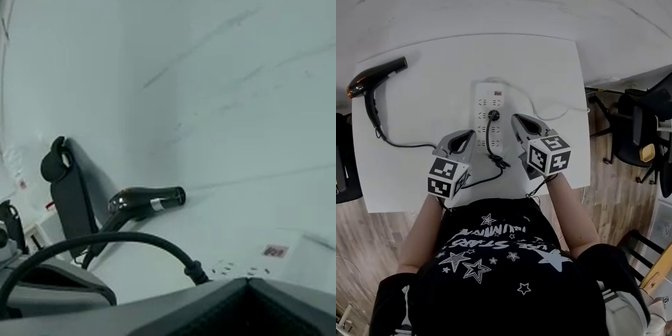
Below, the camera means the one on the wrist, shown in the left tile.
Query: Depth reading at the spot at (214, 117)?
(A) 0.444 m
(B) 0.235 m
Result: (A) 0.444 m
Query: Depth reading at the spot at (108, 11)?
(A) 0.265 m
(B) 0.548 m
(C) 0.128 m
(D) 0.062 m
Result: (B) 0.548 m
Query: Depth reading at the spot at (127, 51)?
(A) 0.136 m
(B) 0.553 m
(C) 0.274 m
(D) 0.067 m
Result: (B) 0.553 m
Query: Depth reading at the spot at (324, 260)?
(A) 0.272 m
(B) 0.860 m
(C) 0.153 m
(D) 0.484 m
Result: (C) 0.153 m
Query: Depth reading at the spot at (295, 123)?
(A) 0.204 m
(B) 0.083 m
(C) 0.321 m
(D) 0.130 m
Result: (C) 0.321 m
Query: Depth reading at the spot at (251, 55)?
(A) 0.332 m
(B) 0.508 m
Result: (A) 0.332 m
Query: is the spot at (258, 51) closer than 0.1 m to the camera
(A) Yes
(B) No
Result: (B) No
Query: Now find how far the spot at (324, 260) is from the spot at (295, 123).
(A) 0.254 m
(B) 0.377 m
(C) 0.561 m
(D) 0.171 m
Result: (A) 0.254 m
